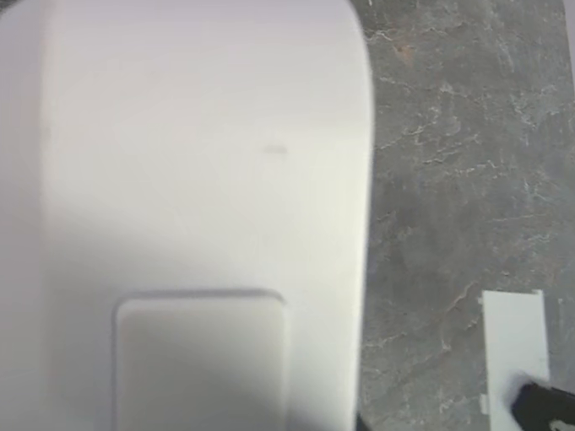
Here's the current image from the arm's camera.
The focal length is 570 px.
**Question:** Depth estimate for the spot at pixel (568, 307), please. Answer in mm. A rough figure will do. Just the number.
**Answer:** 610

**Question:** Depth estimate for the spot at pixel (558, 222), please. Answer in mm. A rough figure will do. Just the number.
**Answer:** 614

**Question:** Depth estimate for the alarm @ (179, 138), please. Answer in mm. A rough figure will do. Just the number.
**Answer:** 55

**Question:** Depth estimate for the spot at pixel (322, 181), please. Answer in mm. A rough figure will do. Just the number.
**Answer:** 61

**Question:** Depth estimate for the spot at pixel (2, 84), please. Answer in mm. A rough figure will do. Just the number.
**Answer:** 53

